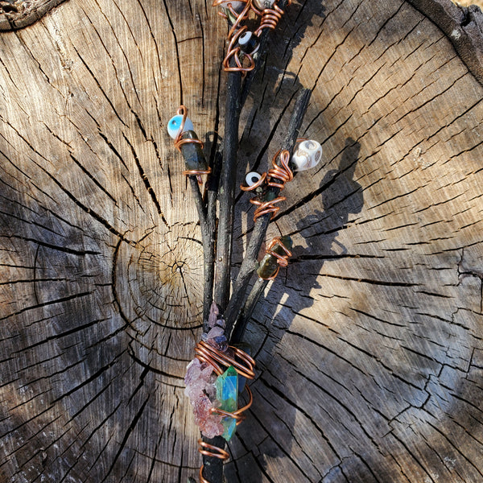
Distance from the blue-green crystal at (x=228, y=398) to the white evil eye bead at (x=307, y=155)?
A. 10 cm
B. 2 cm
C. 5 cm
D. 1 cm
A.
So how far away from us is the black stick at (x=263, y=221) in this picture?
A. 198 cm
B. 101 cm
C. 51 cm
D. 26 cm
D.
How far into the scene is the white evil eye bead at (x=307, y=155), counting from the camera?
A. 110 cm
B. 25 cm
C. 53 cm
B.
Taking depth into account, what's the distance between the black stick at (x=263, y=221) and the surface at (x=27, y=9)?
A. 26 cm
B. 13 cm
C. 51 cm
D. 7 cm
B.
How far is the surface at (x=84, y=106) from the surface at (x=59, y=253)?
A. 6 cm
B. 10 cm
A.
